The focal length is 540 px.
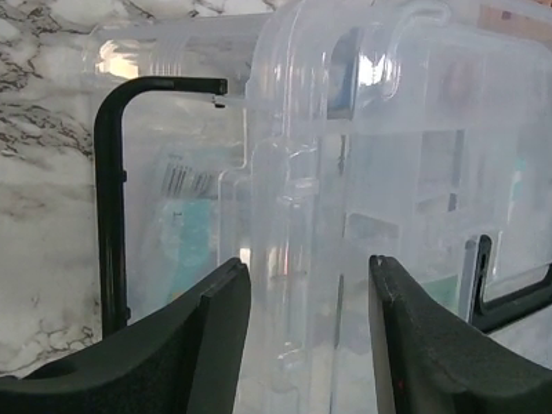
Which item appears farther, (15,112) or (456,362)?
(15,112)

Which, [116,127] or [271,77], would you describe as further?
[116,127]

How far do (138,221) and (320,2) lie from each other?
14.0cm

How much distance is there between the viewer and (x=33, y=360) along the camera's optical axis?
245 mm

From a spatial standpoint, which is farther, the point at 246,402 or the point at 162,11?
the point at 162,11

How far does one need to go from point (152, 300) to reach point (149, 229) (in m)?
0.033

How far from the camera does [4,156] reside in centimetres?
22.0

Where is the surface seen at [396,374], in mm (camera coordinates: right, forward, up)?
(20, 87, -27)

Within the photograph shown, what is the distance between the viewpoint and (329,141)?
150 millimetres

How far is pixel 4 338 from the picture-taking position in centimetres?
23.4

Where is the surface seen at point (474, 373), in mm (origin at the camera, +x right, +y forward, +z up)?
(26, 69, -22)

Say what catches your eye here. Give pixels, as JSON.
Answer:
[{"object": "kit", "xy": [438, 138]}]

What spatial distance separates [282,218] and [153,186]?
0.360ft

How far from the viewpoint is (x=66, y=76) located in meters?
0.230

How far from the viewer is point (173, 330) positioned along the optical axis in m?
0.093

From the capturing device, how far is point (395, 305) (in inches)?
4.01

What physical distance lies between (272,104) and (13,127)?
128 mm

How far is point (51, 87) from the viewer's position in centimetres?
22.6
